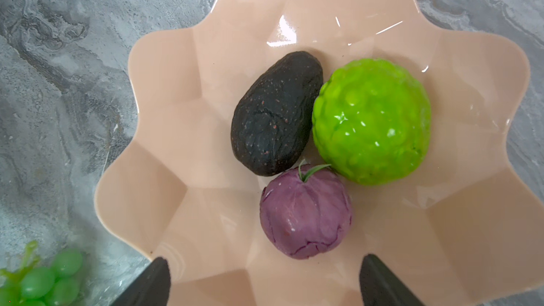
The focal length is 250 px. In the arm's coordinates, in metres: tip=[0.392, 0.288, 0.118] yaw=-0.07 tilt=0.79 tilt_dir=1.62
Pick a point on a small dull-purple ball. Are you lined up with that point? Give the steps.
Small dull-purple ball: pixel (305, 211)
Going straight down, the gripper lands at: (278, 252)
Offset right in the picture ≈ 0.016 m
Offset up in the picture ≈ 0.022 m
Picture right, in the arm's axes = (cos(yaw), sin(yaw)) = (cos(-0.07), sin(-0.07)) = (0.998, -0.070)
Picture up, in the arm's axes = (-sin(yaw), cos(yaw)) = (0.070, 0.998)
Move = offset right × picture right + offset up × picture up = 0.016 × (0.998, -0.070) + 0.022 × (0.070, 0.998) = (0.018, 0.021) m
Target = tip + move = (0.392, 0.288) + (0.018, 0.021) = (0.410, 0.309) m
Distance to move = √(0.018² + 0.021²) = 0.028 m
Lined up (within 0.02 m)? 0.028 ≥ 0.02, so no
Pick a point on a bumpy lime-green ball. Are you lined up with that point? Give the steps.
Bumpy lime-green ball: pixel (371, 117)
Going straight down, the gripper lands at: (278, 252)
Offset right in the picture ≈ 0.053 m
Offset up in the picture ≈ 0.066 m
Picture right, in the arm's axes = (cos(yaw), sin(yaw)) = (cos(-0.07), sin(-0.07)) = (0.998, -0.070)
Picture up, in the arm's axes = (-sin(yaw), cos(yaw)) = (0.070, 0.998)
Move = offset right × picture right + offset up × picture up = 0.053 × (0.998, -0.070) + 0.066 × (0.070, 0.998) = (0.058, 0.062) m
Target = tip + move = (0.392, 0.288) + (0.058, 0.062) = (0.450, 0.350) m
Distance to move = √(0.058² + 0.062²) = 0.085 m
Lined up (within 0.02 m)? 0.085 ≥ 0.02, so no
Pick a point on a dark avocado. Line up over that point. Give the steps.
Dark avocado: pixel (270, 126)
Going straight down, the gripper lands at: (278, 252)
Offset right in the picture ≈ -0.004 m
Offset up in the picture ≈ 0.071 m
Picture right, in the arm's axes = (cos(yaw), sin(yaw)) = (cos(-0.07), sin(-0.07)) = (0.998, -0.070)
Picture up, in the arm's axes = (-sin(yaw), cos(yaw)) = (0.070, 0.998)
Move = offset right × picture right + offset up × picture up = -0.004 × (0.998, -0.070) + 0.071 × (0.070, 0.998) = (0.001, 0.071) m
Target = tip + move = (0.392, 0.288) + (0.001, 0.071) = (0.393, 0.359) m
Distance to move = √(0.001² + 0.071²) = 0.071 m
Lined up to begin with (within 0.02 m)? 0.071 ≥ 0.02, so no
